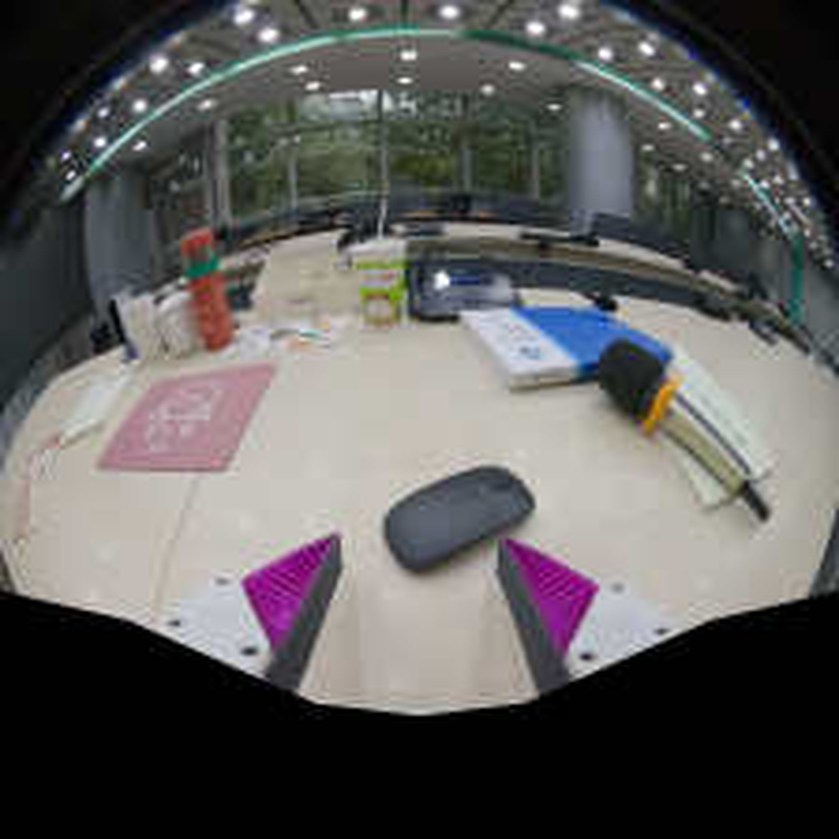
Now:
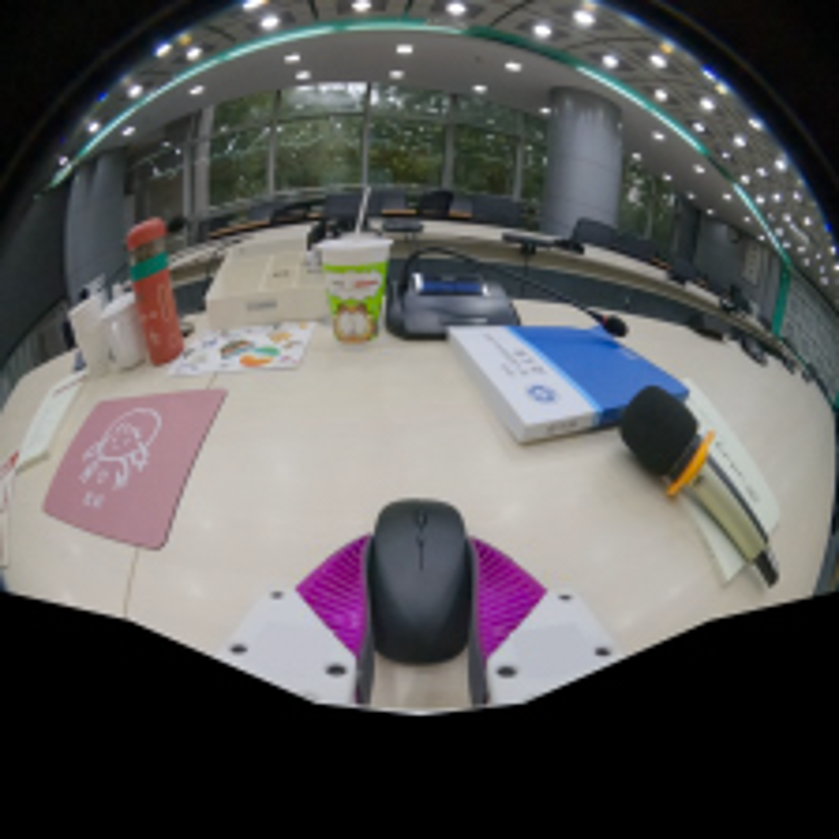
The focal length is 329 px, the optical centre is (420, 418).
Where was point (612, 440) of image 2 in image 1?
[594, 390]
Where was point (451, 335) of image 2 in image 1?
[461, 316]
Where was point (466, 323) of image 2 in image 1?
[475, 308]
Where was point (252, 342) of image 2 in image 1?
[296, 330]
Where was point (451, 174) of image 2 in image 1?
[470, 175]
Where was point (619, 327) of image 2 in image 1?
[610, 304]
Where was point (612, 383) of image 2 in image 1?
[596, 346]
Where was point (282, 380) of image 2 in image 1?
[324, 354]
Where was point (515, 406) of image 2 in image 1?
[506, 362]
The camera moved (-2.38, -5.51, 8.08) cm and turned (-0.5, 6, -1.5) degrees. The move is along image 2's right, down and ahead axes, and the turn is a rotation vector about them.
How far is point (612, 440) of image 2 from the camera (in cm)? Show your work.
Same point in image 1: (594, 390)
Lens distortion: too large to triangulate
Depth ≈ 29.9 cm
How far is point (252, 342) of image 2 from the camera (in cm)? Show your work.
Same point in image 1: (296, 330)
Lens distortion: too large to triangulate
Depth ≈ 42.2 cm
